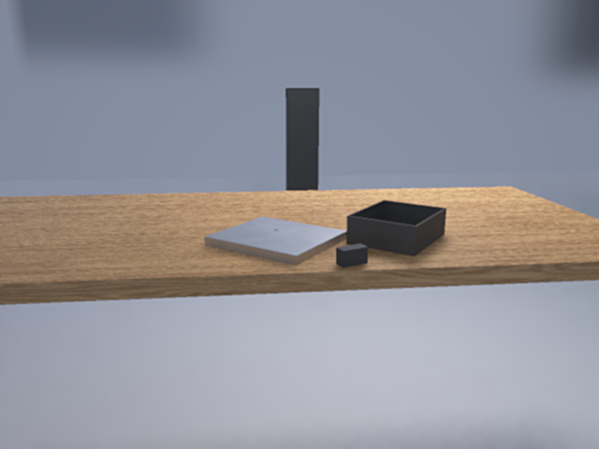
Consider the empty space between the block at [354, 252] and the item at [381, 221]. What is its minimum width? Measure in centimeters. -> 5.9
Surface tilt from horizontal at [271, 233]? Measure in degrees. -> 0
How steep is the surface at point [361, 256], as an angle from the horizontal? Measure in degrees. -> 90
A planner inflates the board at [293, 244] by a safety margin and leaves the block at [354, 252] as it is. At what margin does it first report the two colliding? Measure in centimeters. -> 4.5
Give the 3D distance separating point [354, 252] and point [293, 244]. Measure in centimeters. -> 10.5
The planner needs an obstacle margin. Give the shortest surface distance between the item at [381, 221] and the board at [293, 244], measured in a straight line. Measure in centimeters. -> 1.1
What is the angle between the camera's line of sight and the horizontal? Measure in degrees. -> 15
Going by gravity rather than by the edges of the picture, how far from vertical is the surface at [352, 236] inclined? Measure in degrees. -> 0
